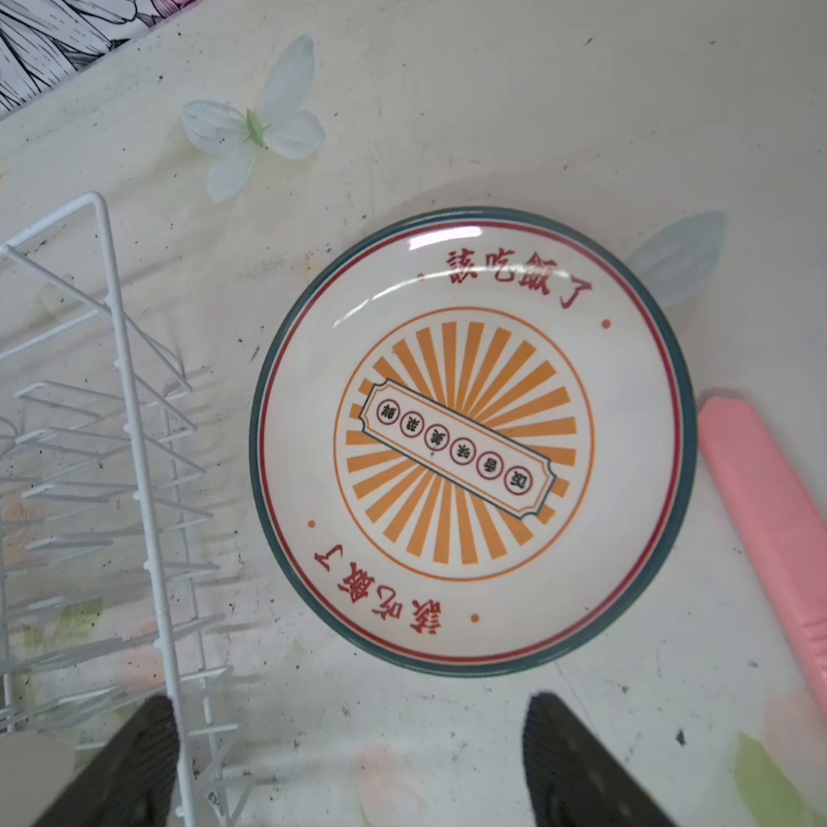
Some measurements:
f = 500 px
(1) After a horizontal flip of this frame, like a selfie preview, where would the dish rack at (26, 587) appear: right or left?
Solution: right
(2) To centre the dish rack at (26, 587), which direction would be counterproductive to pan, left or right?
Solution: right
